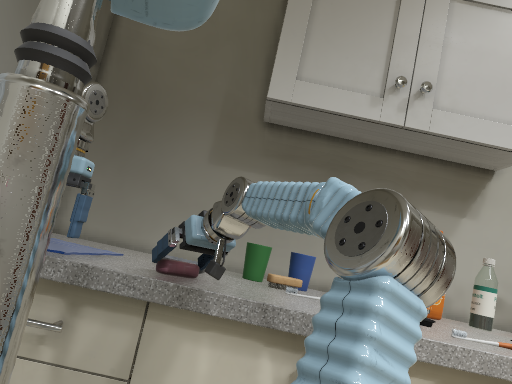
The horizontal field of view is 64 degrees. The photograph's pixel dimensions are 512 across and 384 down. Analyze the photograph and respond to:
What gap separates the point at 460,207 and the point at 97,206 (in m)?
1.196

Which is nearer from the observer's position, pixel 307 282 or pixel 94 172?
pixel 307 282

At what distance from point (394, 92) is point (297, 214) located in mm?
807

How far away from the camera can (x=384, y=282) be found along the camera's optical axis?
34.8 centimetres

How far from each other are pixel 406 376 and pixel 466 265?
1.136 m

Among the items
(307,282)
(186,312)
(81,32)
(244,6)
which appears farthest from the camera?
(244,6)

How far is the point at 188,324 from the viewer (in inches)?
28.87

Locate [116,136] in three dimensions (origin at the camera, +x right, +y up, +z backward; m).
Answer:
(-0.467, 0.186, -1.373)

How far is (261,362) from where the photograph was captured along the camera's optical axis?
0.727m

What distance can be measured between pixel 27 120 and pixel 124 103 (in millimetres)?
1232

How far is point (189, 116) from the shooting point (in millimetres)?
1386

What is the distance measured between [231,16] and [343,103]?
562 mm

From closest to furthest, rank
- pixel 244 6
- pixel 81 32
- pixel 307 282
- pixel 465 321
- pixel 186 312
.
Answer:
pixel 81 32 < pixel 186 312 < pixel 307 282 < pixel 465 321 < pixel 244 6

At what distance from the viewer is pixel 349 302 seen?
1.176 feet

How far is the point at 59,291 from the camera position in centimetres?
73.7

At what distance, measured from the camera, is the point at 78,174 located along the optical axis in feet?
2.228

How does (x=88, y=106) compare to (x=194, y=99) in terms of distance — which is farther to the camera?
(x=194, y=99)

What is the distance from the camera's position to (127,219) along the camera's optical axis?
133.6 cm

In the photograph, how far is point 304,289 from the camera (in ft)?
3.759

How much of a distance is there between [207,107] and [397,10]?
0.661m

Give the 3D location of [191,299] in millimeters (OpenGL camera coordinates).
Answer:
(-110, -184, -700)

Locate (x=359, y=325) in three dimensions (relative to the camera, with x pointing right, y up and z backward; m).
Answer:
(0.085, -0.110, -0.338)
